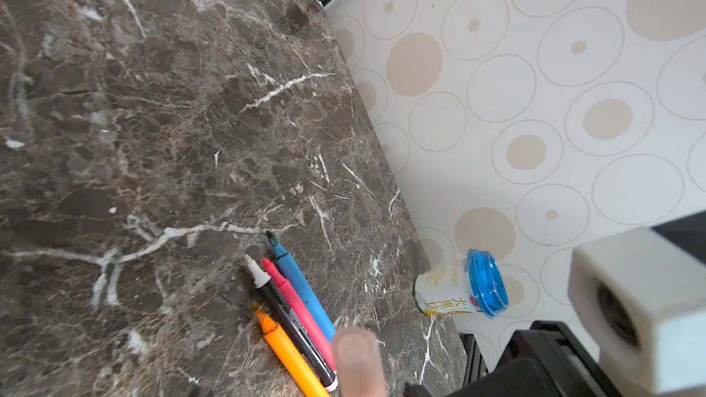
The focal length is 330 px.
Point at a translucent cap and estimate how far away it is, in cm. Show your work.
Position in the image: (356, 352)
Edges: (339, 383), (383, 375)
Span in the image = √((383 - 339)² + (383 - 375)²) = 45 px
True span ≈ 1.5 cm
Distance from the camera = focal length · true span / span in the image = 330 · 1.5 / 45 = 11.0 cm
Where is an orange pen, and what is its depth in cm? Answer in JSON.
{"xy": [278, 341], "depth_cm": 26.1}
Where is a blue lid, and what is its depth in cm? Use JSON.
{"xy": [487, 284], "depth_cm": 45.5}
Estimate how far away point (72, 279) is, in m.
0.178
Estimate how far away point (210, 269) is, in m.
0.247
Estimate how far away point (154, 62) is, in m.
0.268
